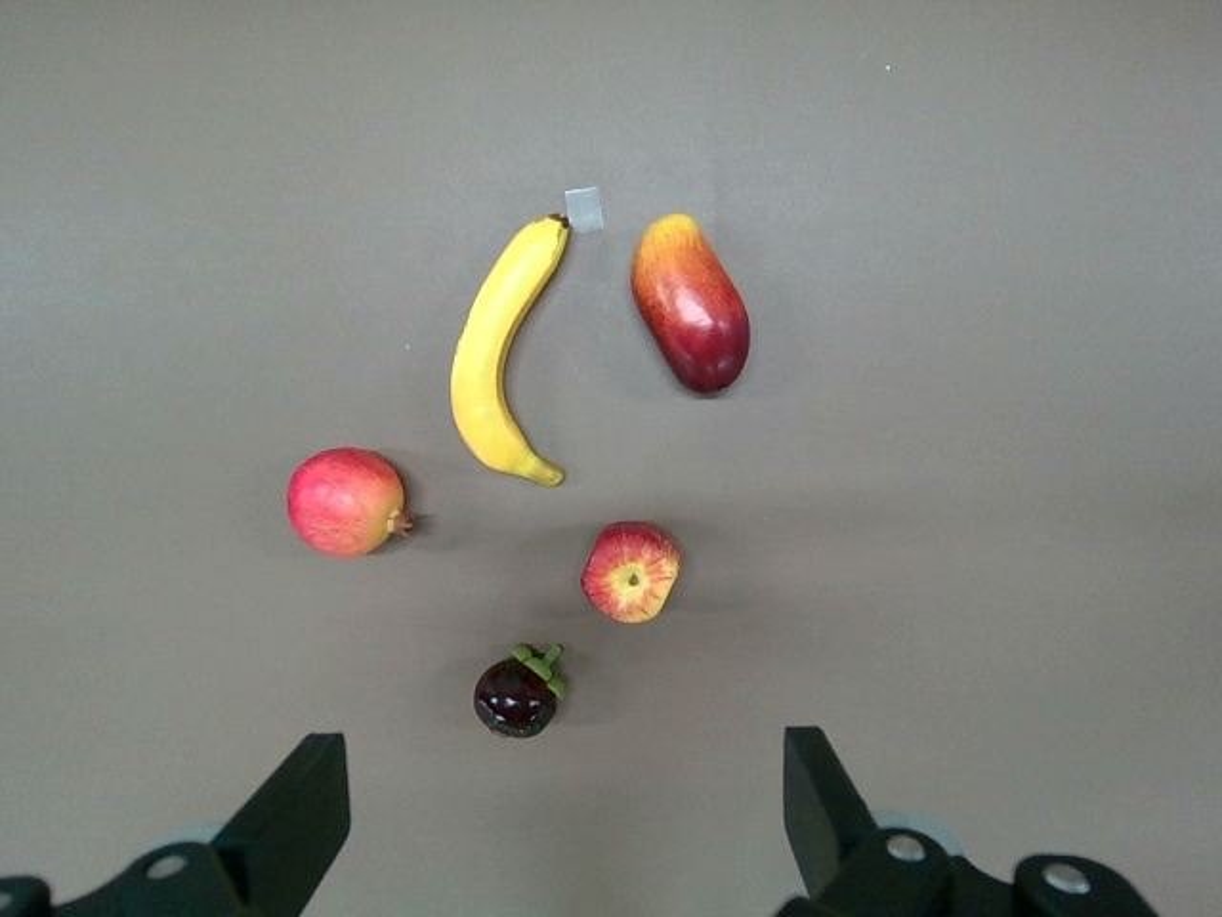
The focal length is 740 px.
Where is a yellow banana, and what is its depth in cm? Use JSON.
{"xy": [493, 352], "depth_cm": 51.0}
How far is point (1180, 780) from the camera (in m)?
0.58
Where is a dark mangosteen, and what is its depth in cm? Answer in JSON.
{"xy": [518, 694], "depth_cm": 53.3}
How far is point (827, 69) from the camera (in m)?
0.50
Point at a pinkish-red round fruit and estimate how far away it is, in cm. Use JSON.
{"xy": [346, 501], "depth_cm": 49.7}
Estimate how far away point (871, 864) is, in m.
0.10
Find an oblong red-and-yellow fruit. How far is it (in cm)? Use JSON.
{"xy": [692, 304], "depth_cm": 47.8}
